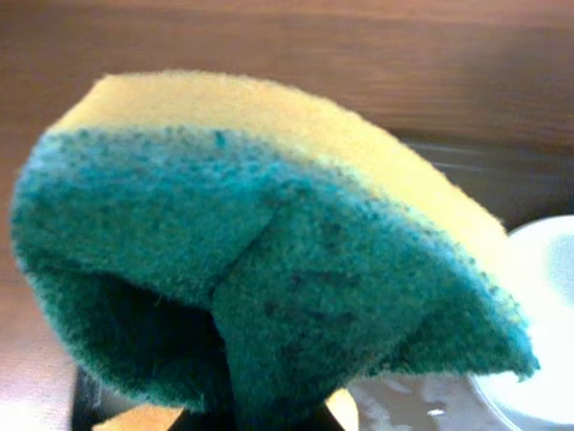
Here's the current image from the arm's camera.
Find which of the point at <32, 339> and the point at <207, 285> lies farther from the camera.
The point at <32, 339>.
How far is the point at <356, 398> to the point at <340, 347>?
30.3 centimetres.
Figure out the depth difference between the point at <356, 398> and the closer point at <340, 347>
26.7 centimetres.
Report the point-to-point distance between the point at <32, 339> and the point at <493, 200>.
42.5 centimetres.
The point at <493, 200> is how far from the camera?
35.3 centimetres.
